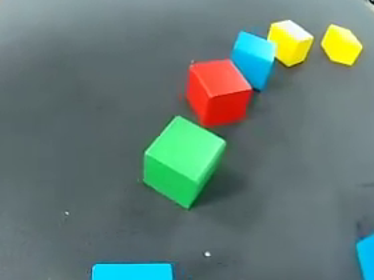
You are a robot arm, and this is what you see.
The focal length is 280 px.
Question: which of the spot at 307,117 and the spot at 372,272 does the camera see from farther away
Answer: Of the spot at 307,117 and the spot at 372,272, the camera is farther from the spot at 307,117.

Question: which of the spot at 0,115 and the spot at 303,271 does the camera see from farther away
Answer: Of the spot at 0,115 and the spot at 303,271, the camera is farther from the spot at 0,115.

Question: Compute the depth of the spot at 314,225 in camera coordinates.
Answer: From the lens, the spot at 314,225 is about 0.150 metres away.

